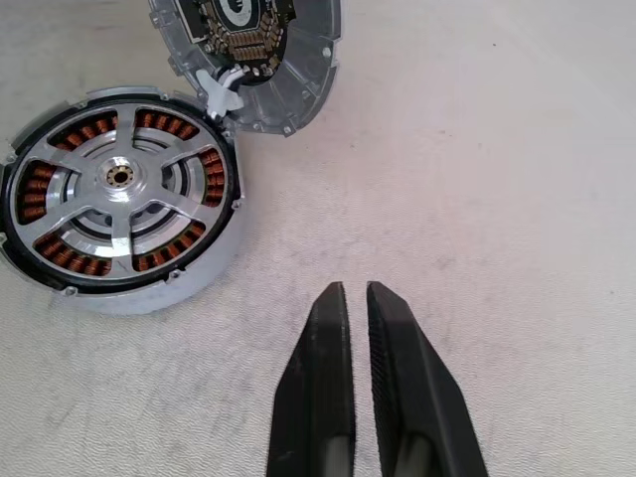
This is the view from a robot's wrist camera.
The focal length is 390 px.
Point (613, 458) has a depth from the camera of 14 centimeters.
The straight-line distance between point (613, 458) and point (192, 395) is 15 centimeters.
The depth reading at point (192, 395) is 14 centimeters.
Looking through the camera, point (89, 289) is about 13 centimeters away.
